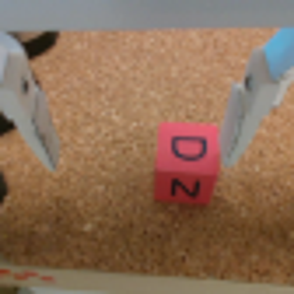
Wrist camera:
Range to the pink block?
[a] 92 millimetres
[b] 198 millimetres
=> b
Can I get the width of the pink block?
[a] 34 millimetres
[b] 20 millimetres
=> a
